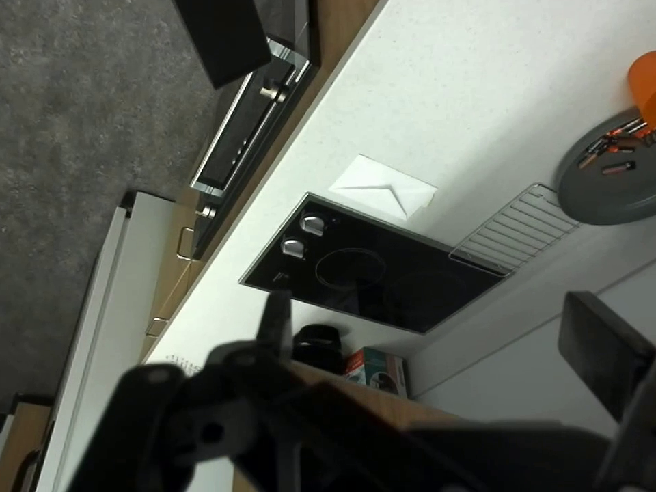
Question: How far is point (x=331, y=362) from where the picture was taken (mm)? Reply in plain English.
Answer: Relative to the camera, point (x=331, y=362) sits at a depth of 1229 millimeters.

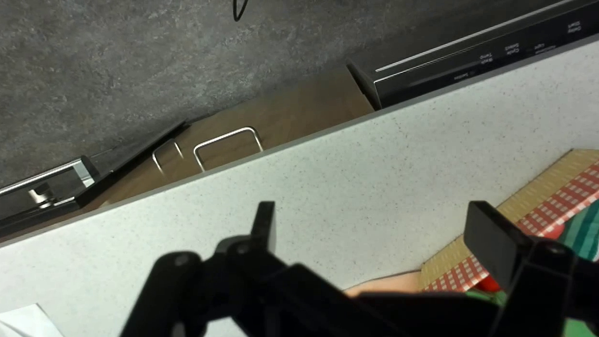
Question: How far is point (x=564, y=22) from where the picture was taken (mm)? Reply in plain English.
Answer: Relative to the camera, point (x=564, y=22) sits at a depth of 410 millimeters.

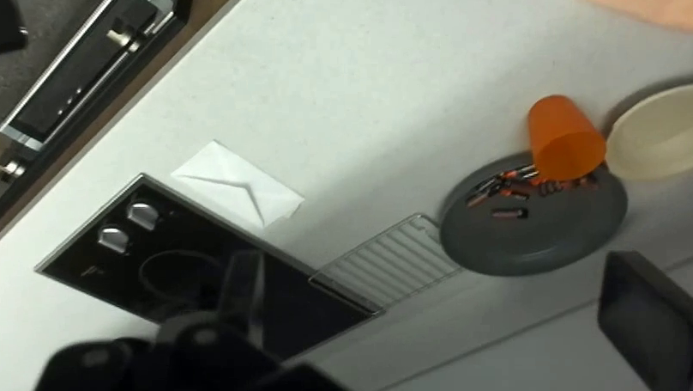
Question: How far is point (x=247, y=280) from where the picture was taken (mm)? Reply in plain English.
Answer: Relative to the camera, point (x=247, y=280) sits at a depth of 138 millimeters.

